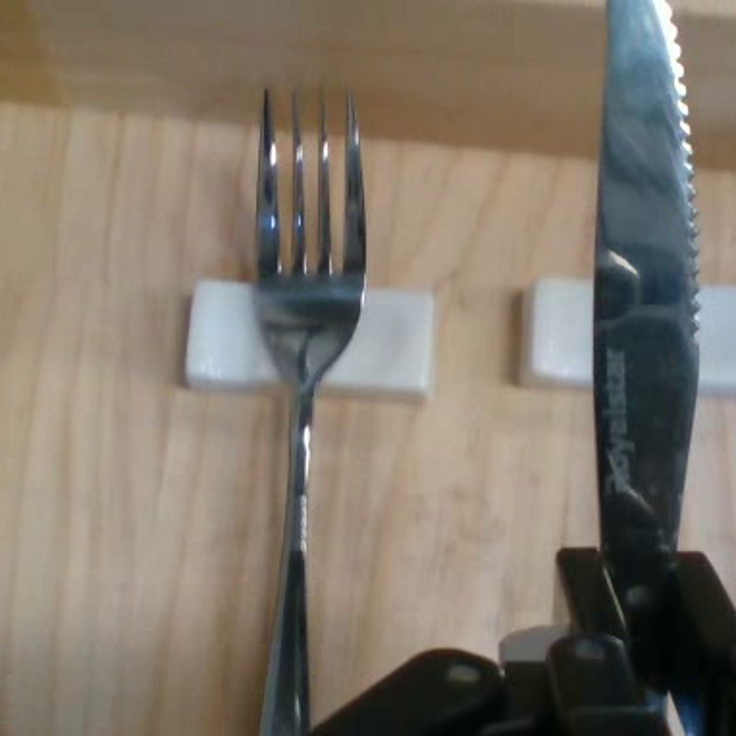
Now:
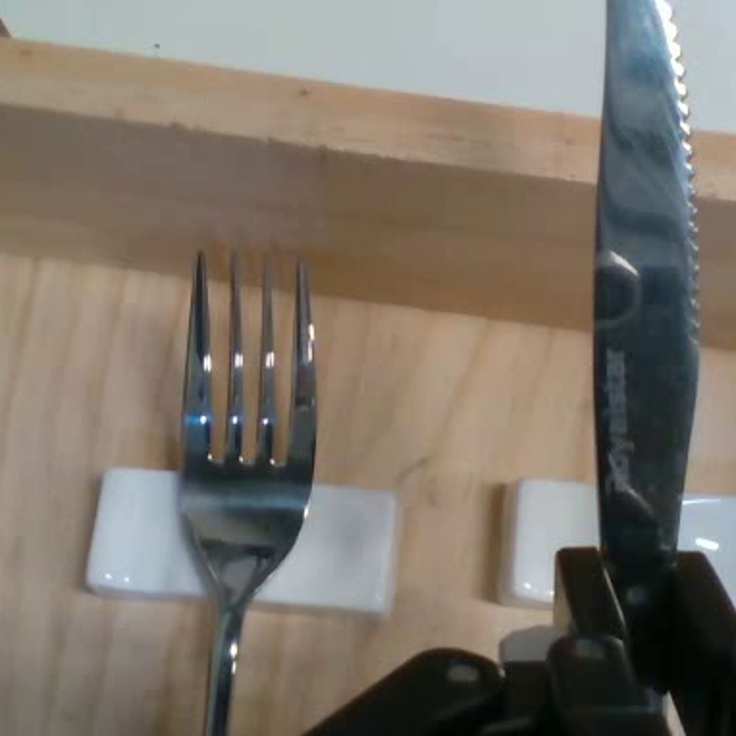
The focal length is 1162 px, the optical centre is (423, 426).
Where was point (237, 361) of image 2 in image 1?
[299, 182]
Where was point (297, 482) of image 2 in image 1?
[352, 281]
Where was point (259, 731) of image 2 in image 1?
[330, 491]
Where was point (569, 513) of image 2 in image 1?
[577, 304]
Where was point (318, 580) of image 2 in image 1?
[373, 366]
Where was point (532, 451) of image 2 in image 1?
[545, 261]
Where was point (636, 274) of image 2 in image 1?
moved
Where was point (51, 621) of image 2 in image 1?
[155, 410]
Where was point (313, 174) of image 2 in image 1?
[359, 14]
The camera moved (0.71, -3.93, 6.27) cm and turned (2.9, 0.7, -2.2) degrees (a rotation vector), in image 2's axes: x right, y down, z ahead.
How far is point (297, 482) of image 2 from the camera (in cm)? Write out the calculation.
In image 1: (352, 281)
Lens distortion: small
Corrected for the turn = (352, 281) rotated by (-2.9, -0.7, 2.2) degrees = (343, 337)
Disparity in y = 337 - 482 = -145 px
Pixels from centre = 337 - 426 = -89 px
Depth = (focal length * move down - pixels from centre * move ahead) / disparity = (1162 * (-3.93) - (-89) * 6.27) / (-145) = (-4566.66 - (-558.03)) / (-145) = -4008.63 / (-145) = 27.6 cm
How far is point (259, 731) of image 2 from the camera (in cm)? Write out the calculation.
In image 1: (330, 491)
Lens distortion: small
Corrected for the turn = (330, 491) rotated by (-2.9, -0.7, 2.2) degrees = (312, 546)
Disparity in y = 546 - 731 = -185 px
Pixels from centre = 546 - 426 = 120 px
Depth = (focal length * move down - pixels from centre * move ahead) / disparity = (1162 * (-3.93) - 120 * 6.27) / (-185) = (-4566.66 - 752.4) / (-185) = -5319.06 / (-185) = 28.8 cm
